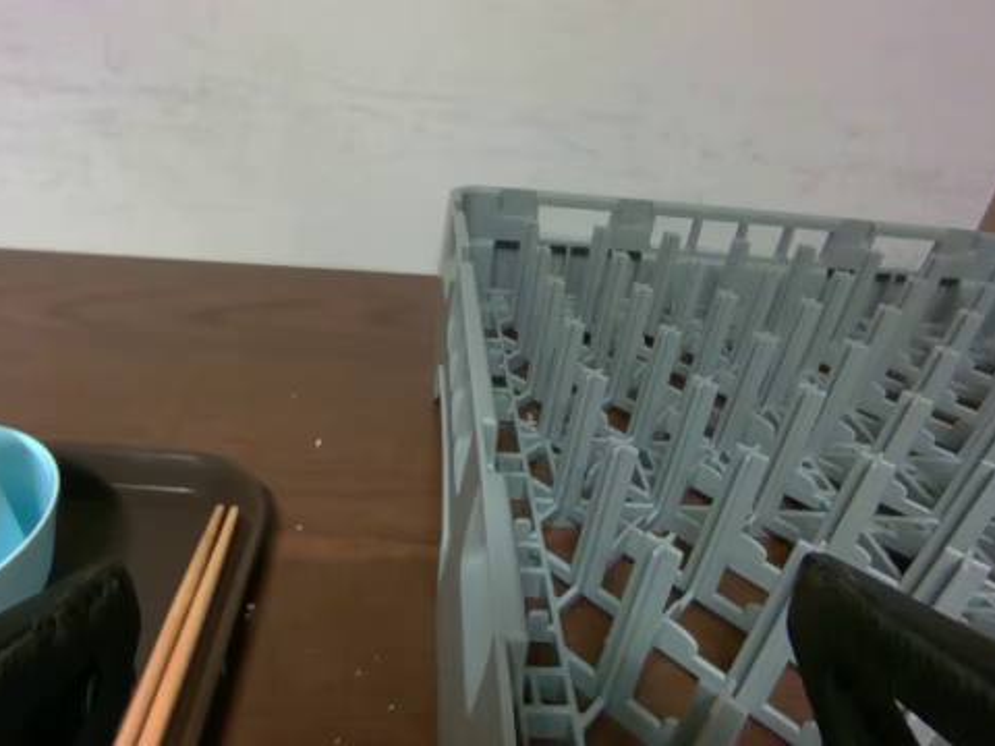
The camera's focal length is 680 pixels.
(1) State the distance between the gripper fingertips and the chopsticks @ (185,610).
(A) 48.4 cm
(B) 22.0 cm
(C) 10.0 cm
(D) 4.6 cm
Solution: (B) 22.0 cm
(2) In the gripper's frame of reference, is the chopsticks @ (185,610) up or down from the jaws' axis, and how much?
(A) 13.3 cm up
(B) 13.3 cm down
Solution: (B) 13.3 cm down
